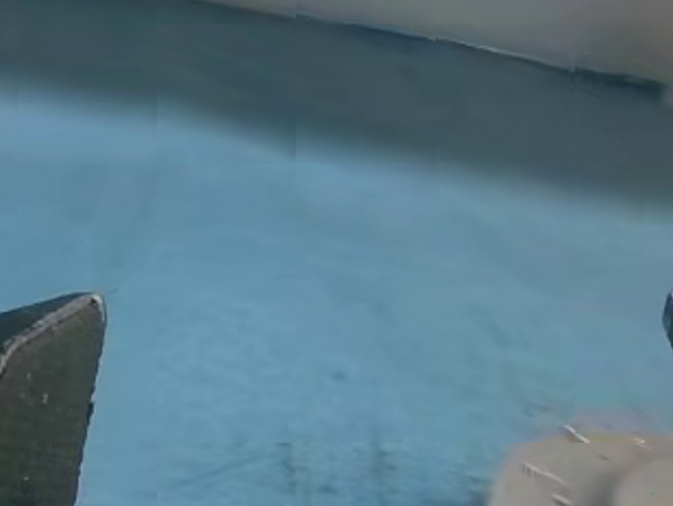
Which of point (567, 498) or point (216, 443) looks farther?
point (216, 443)

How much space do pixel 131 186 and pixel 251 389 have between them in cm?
14.5

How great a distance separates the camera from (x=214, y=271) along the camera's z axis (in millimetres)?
329

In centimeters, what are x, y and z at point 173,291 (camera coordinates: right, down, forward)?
(-5.9, 1.4, 31.0)

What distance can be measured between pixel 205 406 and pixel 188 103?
24.4 centimetres

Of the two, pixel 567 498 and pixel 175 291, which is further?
pixel 175 291

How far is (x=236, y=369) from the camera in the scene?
10.86 inches

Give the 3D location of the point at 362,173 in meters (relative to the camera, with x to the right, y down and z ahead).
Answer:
(0.013, -0.040, 0.435)

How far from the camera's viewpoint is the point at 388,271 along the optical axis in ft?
1.166

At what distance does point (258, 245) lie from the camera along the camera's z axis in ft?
1.157

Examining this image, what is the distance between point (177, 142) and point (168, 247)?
9.9cm

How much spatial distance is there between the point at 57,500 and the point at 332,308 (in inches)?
9.23

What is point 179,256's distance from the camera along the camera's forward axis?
0.334 meters

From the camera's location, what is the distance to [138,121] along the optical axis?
0.431 metres

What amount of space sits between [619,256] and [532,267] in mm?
55

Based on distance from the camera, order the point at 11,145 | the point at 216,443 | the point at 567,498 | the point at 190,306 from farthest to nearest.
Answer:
the point at 11,145 → the point at 190,306 → the point at 216,443 → the point at 567,498

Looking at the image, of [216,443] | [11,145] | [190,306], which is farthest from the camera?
[11,145]

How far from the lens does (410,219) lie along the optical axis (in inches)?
15.87

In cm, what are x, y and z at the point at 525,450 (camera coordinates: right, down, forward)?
(4.6, 4.8, 21.1)

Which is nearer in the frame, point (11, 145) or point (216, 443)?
point (216, 443)

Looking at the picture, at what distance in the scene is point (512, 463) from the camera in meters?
0.205

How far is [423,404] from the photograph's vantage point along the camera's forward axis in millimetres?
279
